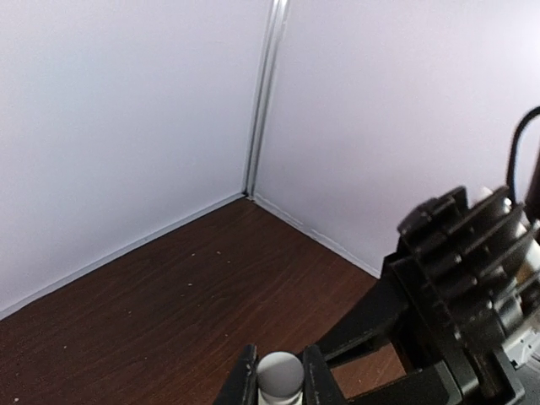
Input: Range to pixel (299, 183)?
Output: 76.7 cm.
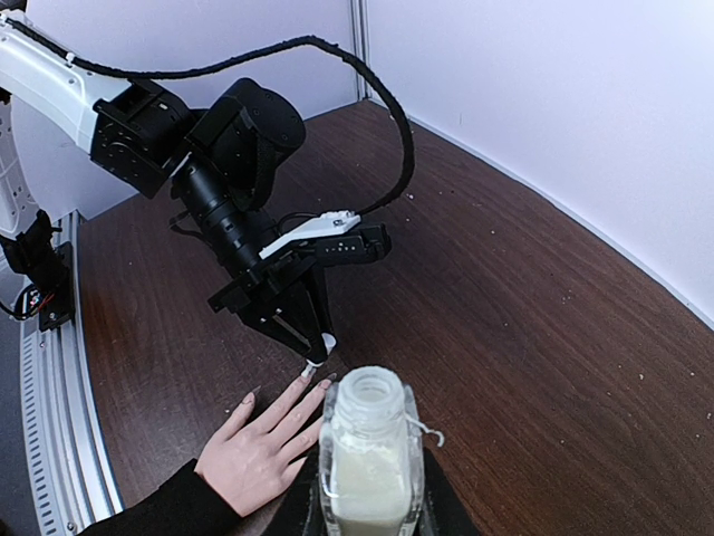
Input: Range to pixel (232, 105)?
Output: 24.0 cm.
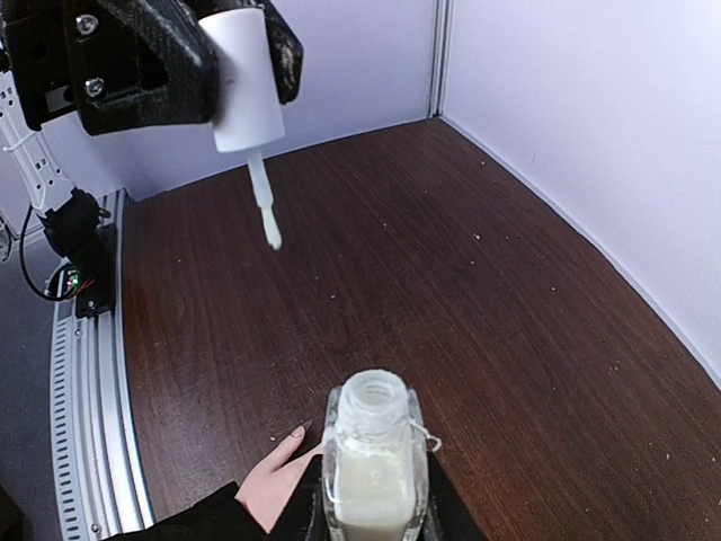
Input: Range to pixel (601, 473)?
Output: 32.1 cm.
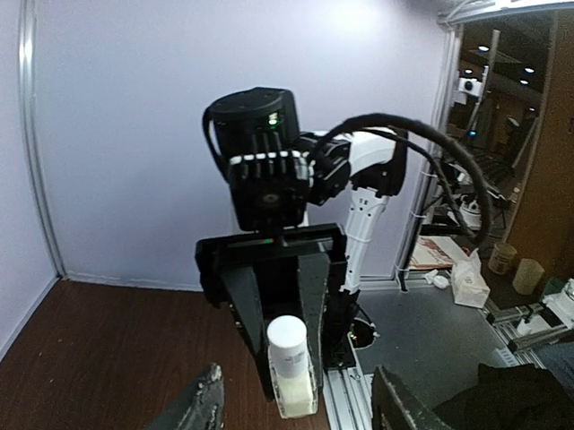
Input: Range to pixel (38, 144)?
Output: 56.6 cm.
